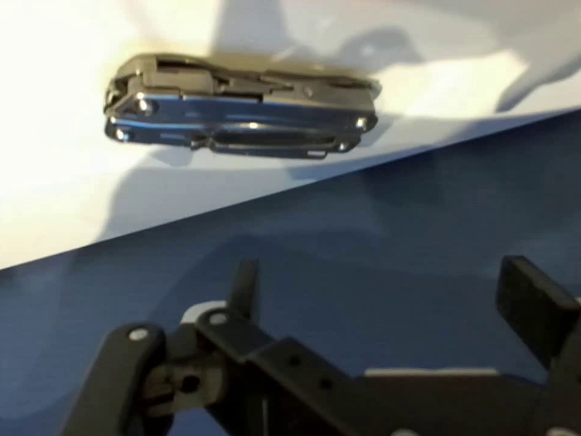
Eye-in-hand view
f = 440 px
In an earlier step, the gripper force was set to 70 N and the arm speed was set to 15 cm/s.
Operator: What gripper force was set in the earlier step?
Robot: 70 N
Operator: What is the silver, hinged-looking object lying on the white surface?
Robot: It appears to be a folded metal multi-tool.
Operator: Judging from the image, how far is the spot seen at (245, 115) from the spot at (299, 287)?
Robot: Roughly 11.2 cm
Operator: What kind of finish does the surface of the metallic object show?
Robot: It has a smooth, shiny finish that reflects the light.
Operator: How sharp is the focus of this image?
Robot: The image is somewhat soft and slightly blurred.
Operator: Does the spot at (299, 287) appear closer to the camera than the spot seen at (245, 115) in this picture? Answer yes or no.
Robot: No
